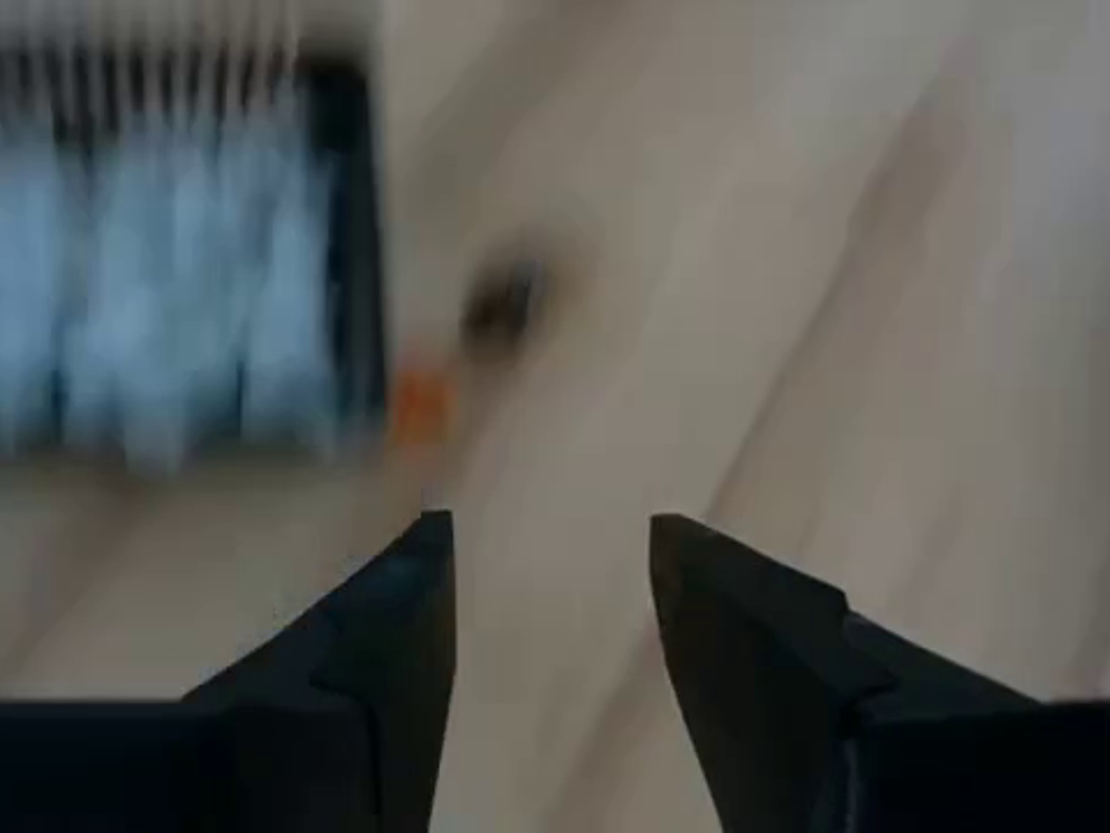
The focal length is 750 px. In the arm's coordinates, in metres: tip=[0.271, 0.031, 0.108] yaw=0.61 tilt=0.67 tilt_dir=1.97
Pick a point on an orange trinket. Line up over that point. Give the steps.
Orange trinket: pixel (419, 410)
Going straight down, the gripper lands at: (471, 606)
Gap right in the image ≈ -0.017 m
Gap up in the image ≈ 0.057 m
Image right, in the arm's axes = (cos(yaw), sin(yaw)) = (cos(0.61), sin(0.61)) = (0.820, 0.573)
Image up, in the arm's axes = (-sin(yaw), cos(yaw)) = (-0.573, 0.820)
Move = gap right × image right + gap up × image up = -0.017 × (0.820, 0.573) + 0.057 × (-0.573, 0.820) = (-0.047, 0.037) m
New position = tip + move = (0.271, 0.031) + (-0.047, 0.037) = (0.224, 0.068) m
Length of the move = √((-0.047)² + 0.037²) = 0.060 m
Lined up already (within 0.02 m)? 0.060 ≥ 0.02, so no
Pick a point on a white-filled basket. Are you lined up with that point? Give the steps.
White-filled basket: pixel (105, 257)
Going straight down, the gripper lands at: (471, 606)
Gap right in the image ≈ -0.109 m
Gap up in the image ≈ 0.096 m
Image right, in the arm's axes = (cos(yaw), sin(yaw)) = (cos(0.61), sin(0.61)) = (0.820, 0.573)
Image up, in the arm's axes = (-sin(yaw), cos(yaw)) = (-0.573, 0.820)
Move = gap right × image right + gap up × image up = -0.109 × (0.820, 0.573) + 0.096 × (-0.573, 0.820) = (-0.144, 0.016) m
New position = tip + move = (0.271, 0.031) + (-0.144, 0.016) = (0.127, 0.047) m
Length of the move = √((-0.144)² + 0.016²) = 0.145 m
Lined up (within 0.02 m)? 0.145 ≥ 0.02, so no
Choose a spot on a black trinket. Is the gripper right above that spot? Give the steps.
Black trinket: pixel (500, 304)
Going straight down, the gripper lands at: (471, 606)
Gap right in the image ≈ 0.008 m
Gap up in the image ≈ 0.095 m
Image right, in the arm's axes = (cos(yaw), sin(yaw)) = (cos(0.61), sin(0.61)) = (0.820, 0.573)
Image up, in the arm's axes = (-sin(yaw), cos(yaw)) = (-0.573, 0.820)
Move = gap right × image right + gap up × image up = 0.008 × (0.820, 0.573) + 0.095 × (-0.573, 0.820) = (-0.048, 0.082) m
New position = tip + move = (0.271, 0.031) + (-0.048, 0.082) = (0.223, 0.113) m
Length of the move = √((-0.048)² + 0.082²) = 0.095 m
Lined up (within 0.02 m)? 0.095 ≥ 0.02, so no
